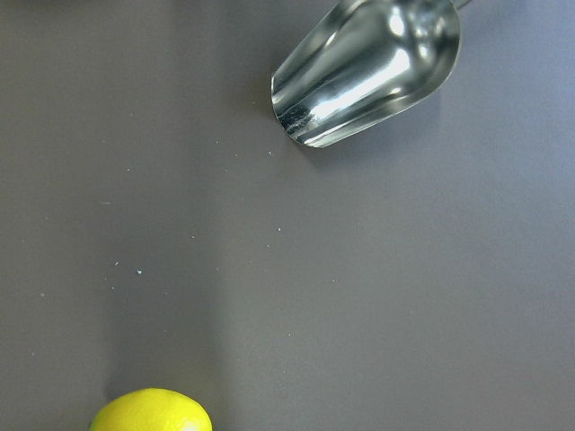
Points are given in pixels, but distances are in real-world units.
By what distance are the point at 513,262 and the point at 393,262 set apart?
0.10 m

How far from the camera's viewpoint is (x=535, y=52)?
34.6cm

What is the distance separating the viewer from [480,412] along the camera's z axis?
0.35 metres

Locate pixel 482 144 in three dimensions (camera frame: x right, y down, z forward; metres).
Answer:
(0.161, -0.058, 0.345)

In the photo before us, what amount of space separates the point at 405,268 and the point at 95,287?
254 mm

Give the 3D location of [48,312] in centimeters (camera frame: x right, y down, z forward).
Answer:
(-19.4, 8.0, 33.6)

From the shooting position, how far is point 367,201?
0.34 meters

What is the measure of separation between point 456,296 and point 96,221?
0.992 feet

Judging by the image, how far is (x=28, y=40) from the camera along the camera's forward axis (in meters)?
0.33

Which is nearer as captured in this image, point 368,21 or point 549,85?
point 368,21

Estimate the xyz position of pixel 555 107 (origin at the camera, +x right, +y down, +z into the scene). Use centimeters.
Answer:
(22.4, -9.0, 34.7)

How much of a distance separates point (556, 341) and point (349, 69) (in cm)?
28.4

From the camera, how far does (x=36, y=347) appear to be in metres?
0.34

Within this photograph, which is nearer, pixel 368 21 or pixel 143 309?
pixel 368 21

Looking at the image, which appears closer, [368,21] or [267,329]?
[368,21]

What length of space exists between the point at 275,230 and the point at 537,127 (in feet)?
0.77

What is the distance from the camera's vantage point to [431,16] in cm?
30.8

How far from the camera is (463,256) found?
0.34 meters

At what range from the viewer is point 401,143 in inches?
13.52

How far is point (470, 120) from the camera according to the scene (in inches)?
13.58

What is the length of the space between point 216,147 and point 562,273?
30.7 centimetres
